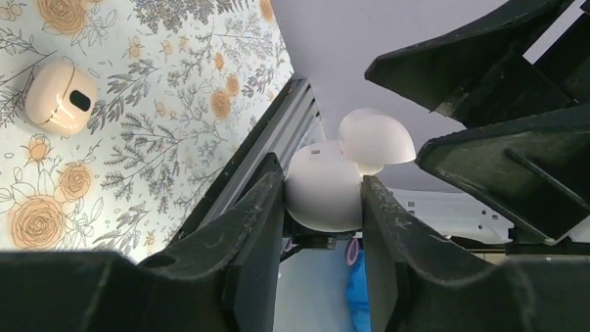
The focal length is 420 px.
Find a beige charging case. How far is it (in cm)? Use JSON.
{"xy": [62, 93], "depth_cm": 30.7}
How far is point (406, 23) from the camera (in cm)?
69.7
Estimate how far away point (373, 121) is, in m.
0.142
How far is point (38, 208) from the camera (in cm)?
30.6
